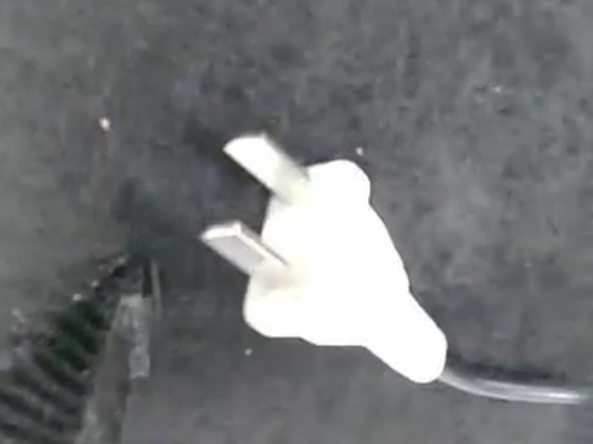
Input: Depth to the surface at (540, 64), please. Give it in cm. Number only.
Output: 11.3
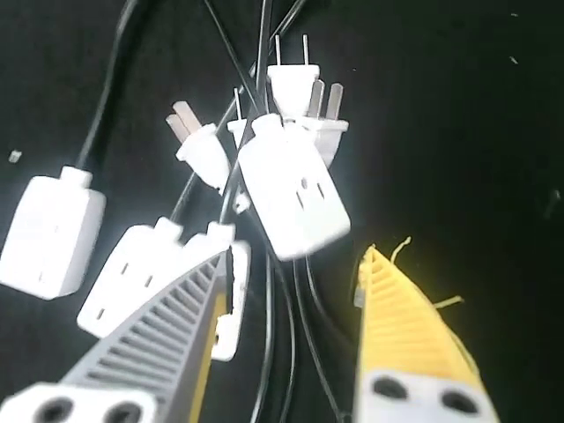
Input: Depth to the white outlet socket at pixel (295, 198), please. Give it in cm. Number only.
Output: 15.4
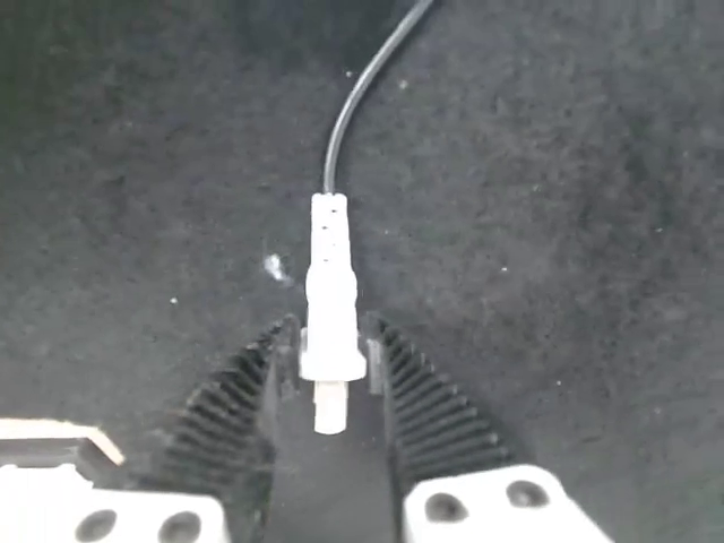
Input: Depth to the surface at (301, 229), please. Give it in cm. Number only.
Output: 11.8
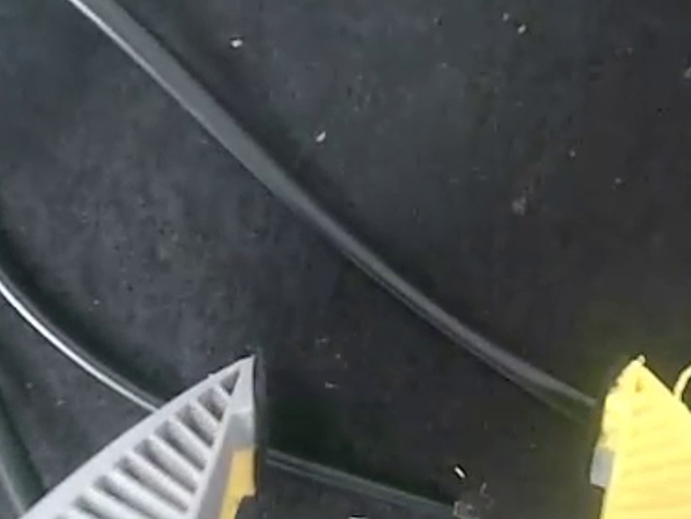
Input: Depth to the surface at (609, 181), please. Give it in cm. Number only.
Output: 12.8
